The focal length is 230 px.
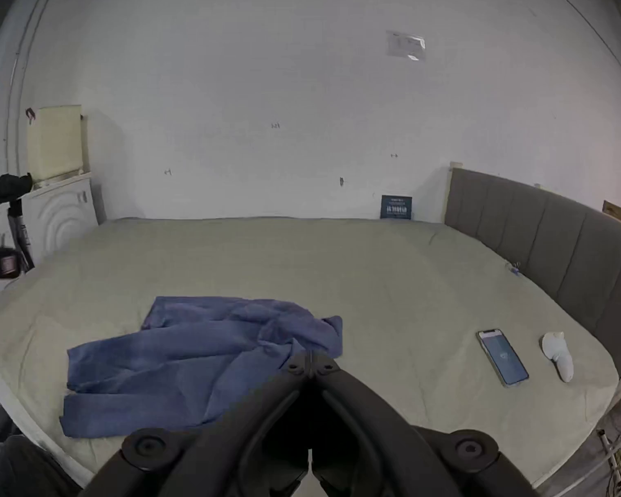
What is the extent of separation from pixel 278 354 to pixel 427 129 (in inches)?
49.96

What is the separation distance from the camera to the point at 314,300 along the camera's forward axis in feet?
1.696

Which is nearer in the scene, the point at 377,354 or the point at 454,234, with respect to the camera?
the point at 377,354

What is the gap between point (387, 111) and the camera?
3.331 ft

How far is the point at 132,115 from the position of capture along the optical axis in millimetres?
975

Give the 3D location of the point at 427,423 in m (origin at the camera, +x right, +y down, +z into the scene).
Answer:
(0.167, 0.250, 0.242)

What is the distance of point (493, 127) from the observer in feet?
3.265

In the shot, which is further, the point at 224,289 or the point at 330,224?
the point at 330,224

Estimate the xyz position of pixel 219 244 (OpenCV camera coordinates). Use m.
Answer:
(-0.333, -0.014, 0.814)

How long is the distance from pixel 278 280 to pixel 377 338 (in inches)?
11.51

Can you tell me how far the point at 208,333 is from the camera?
348mm

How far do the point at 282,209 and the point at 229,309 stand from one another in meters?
0.859

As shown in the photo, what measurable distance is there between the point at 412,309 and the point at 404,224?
2.267 ft

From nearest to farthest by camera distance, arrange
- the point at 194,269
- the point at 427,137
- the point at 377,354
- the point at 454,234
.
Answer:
the point at 377,354
the point at 194,269
the point at 454,234
the point at 427,137

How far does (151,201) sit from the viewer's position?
3.911 feet

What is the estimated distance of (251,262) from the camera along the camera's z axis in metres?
0.683

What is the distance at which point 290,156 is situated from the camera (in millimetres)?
1114

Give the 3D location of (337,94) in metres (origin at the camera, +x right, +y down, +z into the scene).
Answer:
(0.130, -0.764, 0.989)

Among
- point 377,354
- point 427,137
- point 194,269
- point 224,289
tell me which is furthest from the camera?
point 427,137

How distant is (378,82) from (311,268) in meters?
1.008

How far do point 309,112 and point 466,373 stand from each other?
1.180m

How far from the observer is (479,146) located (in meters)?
1.051

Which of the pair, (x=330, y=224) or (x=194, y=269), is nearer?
(x=194, y=269)
